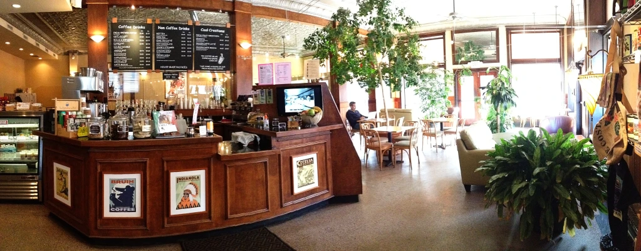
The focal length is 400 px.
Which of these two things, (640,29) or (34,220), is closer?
(640,29)

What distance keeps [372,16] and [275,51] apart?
19.7ft

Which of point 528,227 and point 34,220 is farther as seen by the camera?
point 34,220

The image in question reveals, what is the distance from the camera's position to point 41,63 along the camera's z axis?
13.0 metres

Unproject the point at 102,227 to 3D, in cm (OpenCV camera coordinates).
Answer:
(-199, 93, 364)

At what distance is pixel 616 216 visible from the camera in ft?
9.45

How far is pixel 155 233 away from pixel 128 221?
26 cm

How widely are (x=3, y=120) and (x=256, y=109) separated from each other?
341 centimetres

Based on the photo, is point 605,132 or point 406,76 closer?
point 605,132

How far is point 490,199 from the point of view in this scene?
3.50m

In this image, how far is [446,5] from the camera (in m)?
10.9

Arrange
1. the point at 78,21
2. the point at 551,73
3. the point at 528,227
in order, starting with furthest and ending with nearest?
1. the point at 551,73
2. the point at 78,21
3. the point at 528,227

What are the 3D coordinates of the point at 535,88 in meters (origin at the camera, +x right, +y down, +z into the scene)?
(7.04, -1.20, 13.03)

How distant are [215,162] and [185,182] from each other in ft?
1.08

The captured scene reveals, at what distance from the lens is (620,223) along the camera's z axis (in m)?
2.87

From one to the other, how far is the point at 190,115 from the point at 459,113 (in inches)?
371

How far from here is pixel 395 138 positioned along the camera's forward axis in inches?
325

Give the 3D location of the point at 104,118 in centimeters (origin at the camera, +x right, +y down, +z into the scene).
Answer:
(-239, -7, 441)

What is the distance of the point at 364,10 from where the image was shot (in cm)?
805

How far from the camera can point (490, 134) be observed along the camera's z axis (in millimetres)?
6512

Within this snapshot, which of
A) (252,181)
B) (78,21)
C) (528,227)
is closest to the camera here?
(528,227)

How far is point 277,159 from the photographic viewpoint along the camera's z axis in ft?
13.8

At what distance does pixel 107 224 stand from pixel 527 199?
369 cm
